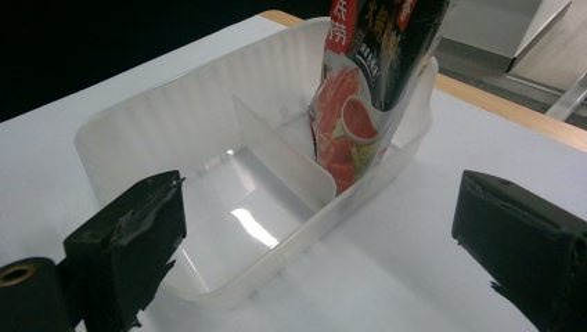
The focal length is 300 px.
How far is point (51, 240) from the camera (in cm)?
25.0
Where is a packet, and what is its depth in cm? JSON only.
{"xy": [384, 36], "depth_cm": 16.8}
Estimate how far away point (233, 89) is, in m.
0.264
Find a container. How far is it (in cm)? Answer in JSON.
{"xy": [216, 126], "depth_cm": 27.2}
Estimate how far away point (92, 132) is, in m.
0.203
